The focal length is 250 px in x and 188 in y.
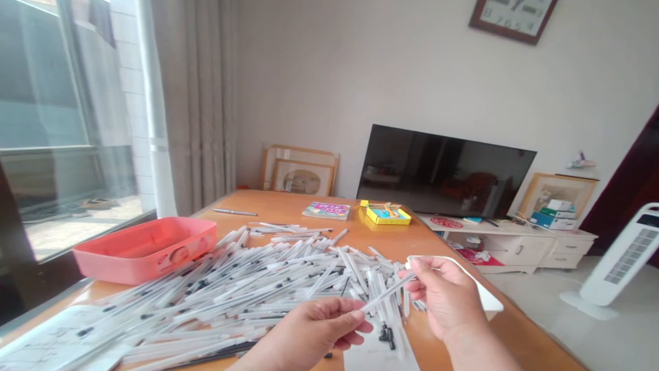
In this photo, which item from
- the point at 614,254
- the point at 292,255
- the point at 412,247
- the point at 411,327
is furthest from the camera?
the point at 614,254

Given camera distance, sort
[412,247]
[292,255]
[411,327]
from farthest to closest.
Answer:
[412,247] → [292,255] → [411,327]

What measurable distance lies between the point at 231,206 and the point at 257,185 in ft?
3.517

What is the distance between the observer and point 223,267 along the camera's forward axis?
53.0 centimetres

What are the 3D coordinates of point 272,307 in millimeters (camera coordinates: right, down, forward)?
(-90, 260, 400)

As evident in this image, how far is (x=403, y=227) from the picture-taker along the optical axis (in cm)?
89.7

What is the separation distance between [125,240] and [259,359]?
0.523 meters

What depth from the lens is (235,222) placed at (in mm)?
828

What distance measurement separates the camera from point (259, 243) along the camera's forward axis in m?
0.681

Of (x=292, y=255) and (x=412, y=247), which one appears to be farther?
(x=412, y=247)

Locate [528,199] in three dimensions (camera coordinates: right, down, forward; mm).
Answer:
(1905, 167, 2114)

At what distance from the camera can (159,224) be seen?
0.671 meters

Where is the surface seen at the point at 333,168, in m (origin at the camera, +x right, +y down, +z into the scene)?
(0.038, -0.159, 1.871)

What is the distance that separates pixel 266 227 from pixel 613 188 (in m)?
3.664

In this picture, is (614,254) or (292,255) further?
(614,254)

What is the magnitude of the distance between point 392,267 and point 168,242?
535mm

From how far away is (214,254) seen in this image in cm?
59.3

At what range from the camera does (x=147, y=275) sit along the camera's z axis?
0.481m

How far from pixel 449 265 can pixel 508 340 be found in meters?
0.250

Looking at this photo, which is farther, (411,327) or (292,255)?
(292,255)

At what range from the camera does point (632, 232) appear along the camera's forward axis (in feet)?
4.209

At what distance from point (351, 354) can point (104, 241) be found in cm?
56.1

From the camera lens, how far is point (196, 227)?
67.3 cm
